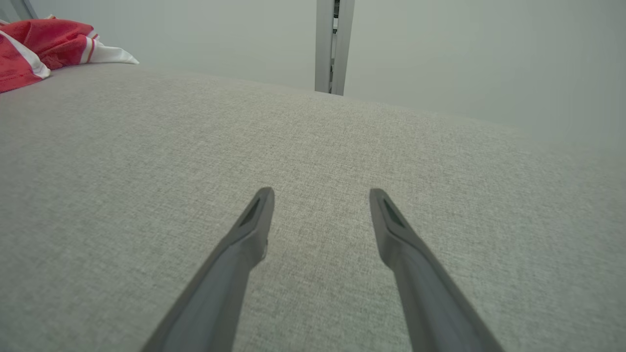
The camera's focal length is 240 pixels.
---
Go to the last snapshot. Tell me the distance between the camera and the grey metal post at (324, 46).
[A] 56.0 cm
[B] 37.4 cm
A
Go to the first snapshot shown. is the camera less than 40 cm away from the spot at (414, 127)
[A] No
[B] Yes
B
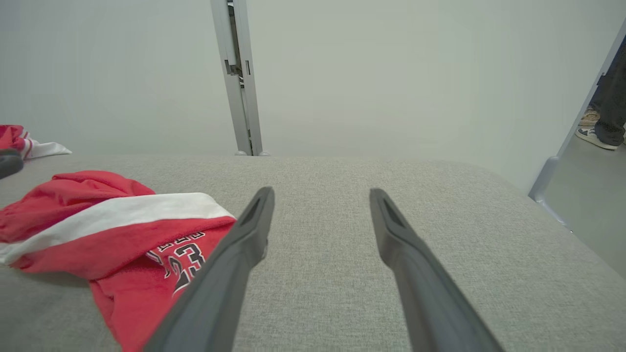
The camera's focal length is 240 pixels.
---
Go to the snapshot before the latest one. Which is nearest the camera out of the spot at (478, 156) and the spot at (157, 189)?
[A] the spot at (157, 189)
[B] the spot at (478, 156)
A
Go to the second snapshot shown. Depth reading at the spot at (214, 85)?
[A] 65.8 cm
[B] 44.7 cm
A
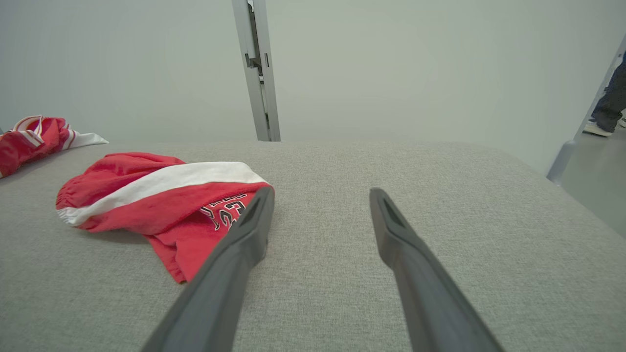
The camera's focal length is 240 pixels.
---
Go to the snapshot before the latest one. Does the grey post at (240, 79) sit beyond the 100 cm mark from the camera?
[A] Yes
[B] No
B
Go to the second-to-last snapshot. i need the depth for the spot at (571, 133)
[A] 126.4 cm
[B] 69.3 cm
B
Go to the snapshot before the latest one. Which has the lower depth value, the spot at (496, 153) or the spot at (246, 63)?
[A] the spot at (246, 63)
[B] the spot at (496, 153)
A
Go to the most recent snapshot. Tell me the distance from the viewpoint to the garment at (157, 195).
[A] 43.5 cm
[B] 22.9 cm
B
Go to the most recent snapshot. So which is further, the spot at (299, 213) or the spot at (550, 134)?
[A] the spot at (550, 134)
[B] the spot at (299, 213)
A
